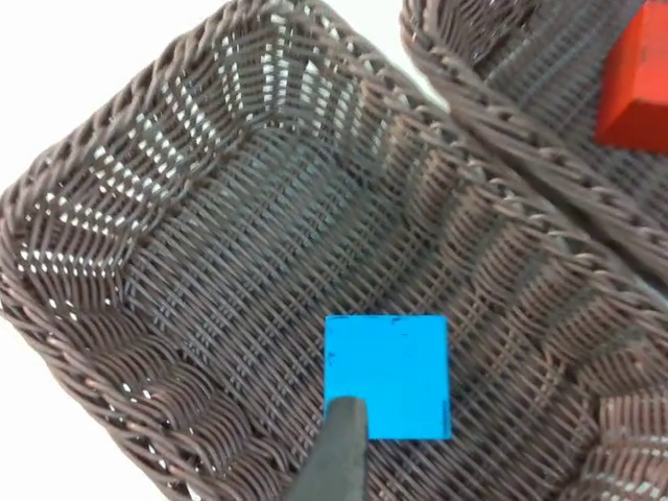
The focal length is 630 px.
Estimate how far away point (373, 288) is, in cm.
31.4
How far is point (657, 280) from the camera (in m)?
0.263
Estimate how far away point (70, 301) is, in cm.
28.1
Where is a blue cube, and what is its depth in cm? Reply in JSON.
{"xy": [386, 360], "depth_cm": 25.6}
